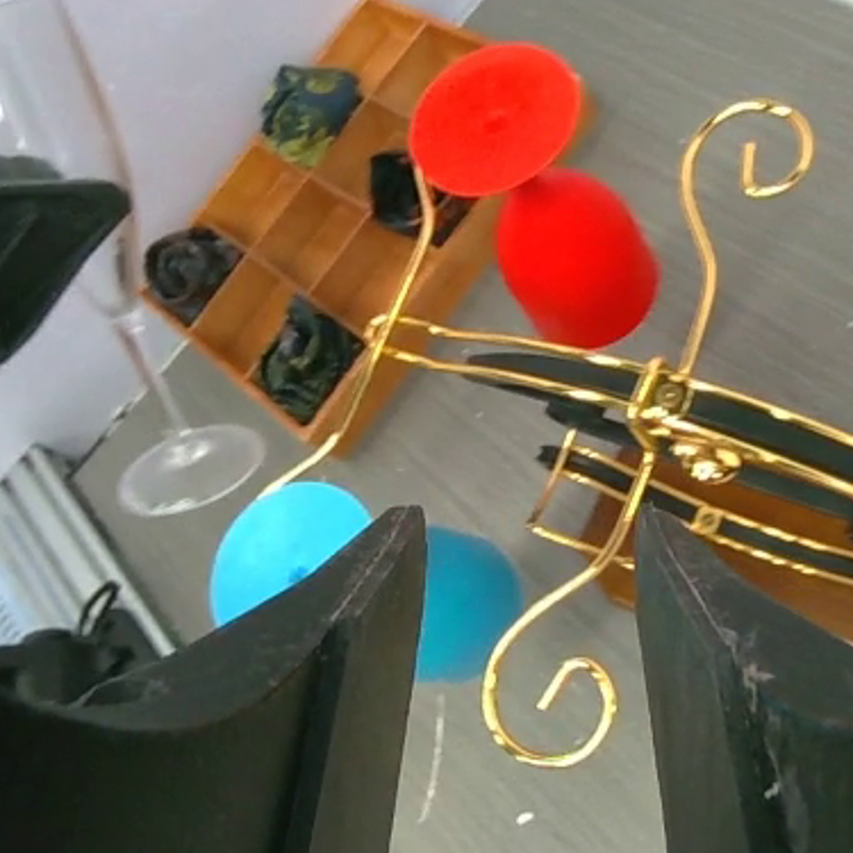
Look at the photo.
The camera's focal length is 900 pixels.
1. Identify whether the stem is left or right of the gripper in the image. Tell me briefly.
In the photo, the stem is found to the left of the gripper.
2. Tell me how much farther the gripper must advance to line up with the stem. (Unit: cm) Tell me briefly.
Measured along the approach axis, the fingertips are short of the stem by 20.1 cm.
